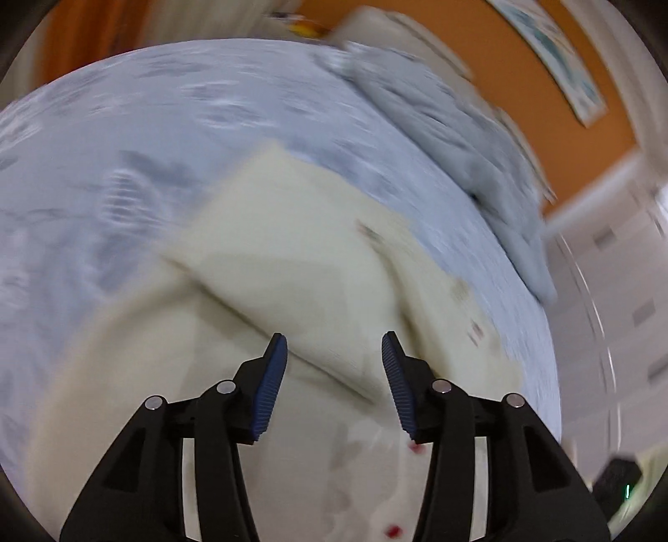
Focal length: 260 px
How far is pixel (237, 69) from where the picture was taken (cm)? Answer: 32.9 cm
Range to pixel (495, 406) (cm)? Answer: 6.6 cm
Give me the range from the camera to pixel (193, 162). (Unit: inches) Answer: 7.6 in
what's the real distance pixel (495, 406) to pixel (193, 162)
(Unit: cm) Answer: 26.6 cm
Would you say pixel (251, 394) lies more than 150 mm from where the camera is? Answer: nope
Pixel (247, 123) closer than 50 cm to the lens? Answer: yep
